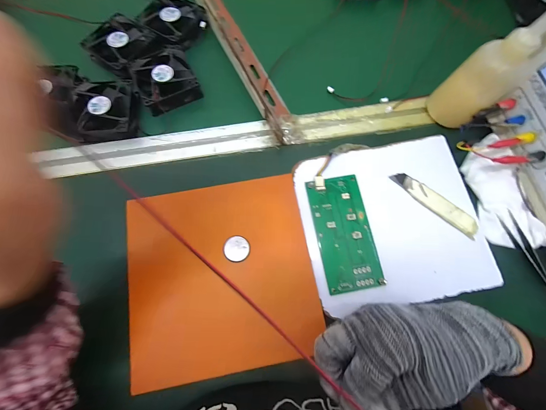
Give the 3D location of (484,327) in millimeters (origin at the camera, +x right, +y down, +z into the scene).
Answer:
(158, 91, 183)

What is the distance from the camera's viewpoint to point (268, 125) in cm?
34.5

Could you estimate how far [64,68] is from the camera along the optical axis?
13.24 inches

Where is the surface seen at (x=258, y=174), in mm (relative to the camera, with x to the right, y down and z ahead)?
(-21, -44, 351)

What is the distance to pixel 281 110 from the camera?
34.8 cm

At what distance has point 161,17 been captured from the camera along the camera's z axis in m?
0.368

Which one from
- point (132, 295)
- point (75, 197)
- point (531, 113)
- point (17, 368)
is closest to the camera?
point (17, 368)

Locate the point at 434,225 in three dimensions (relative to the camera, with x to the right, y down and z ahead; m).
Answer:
(0.193, 0.025, 0.293)

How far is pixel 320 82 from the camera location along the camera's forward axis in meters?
0.374

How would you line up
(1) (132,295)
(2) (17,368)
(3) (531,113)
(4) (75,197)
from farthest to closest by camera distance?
(4) (75,197) > (3) (531,113) > (1) (132,295) > (2) (17,368)

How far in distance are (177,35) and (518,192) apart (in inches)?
20.00

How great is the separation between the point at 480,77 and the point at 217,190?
33.7 cm

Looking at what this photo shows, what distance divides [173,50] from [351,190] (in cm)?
32.2

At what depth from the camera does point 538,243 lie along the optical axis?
0.295m

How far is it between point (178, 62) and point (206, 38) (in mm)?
82

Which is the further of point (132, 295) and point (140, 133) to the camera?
point (140, 133)

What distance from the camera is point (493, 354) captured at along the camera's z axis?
6.80 inches

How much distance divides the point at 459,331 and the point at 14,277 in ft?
0.912

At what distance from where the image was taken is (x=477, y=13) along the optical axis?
41.2 cm

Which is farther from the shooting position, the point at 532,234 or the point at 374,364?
the point at 532,234

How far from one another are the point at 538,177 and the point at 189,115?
47.6 cm

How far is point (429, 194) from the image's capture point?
0.982 feet

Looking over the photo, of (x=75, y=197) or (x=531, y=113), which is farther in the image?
(x=75, y=197)
